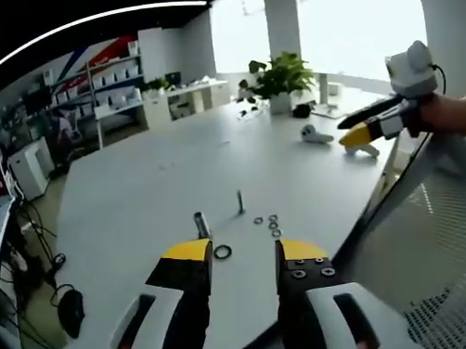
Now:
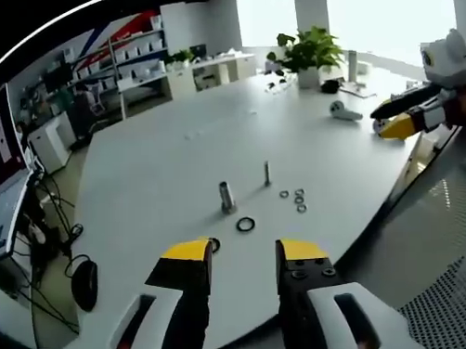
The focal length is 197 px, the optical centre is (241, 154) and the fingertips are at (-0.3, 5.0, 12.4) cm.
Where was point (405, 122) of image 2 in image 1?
[361, 131]
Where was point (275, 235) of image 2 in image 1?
[253, 260]
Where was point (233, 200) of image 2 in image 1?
[209, 229]
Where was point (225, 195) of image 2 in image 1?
[200, 225]
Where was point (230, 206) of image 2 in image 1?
[206, 235]
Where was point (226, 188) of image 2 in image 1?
[202, 218]
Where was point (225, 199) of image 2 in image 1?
[201, 229]
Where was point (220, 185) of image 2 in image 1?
[195, 215]
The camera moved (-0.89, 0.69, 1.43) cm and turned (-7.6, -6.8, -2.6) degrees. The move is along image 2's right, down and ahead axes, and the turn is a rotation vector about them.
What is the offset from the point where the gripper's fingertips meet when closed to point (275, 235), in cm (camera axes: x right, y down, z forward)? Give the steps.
In image 1: (253, 260)
Lens distortion: too large to triangulate
Depth by eye ≈ 31.1 cm
Right of the camera ≈ 5.7 cm
Down from the camera ≈ 13.7 cm
Offset = (right, down, depth) - fingertips = (5.7, 13.7, 31.1) - (-0.3, 5.0, 12.4) = (6.0, 8.7, 18.7) cm
Between the fingers? no
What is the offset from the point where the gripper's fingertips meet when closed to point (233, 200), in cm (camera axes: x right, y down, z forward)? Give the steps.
In image 1: (209, 229)
Lens distortion: small
With the camera's turn undone = (209, 229) rotated by (7.6, 6.8, 2.6) degrees = (231, 199)
Disparity in x = 231 - 233 = -2 px, too small to triangulate
Depth by eye ≈ 36.5 cm
Right of the camera = (x - centre x) · depth / focal length = (233 - 241) · 36.5 / 197 = -1.5 cm
Down from the camera = (y - centre y) · depth / focal length = (200 - 154) · 36.5 / 197 = 8.5 cm
Offset = (right, down, depth) - fingertips = (-1.5, 8.5, 36.5) - (-0.3, 5.0, 12.4) = (-1.2, 3.5, 24.1) cm
Between the fingers? no
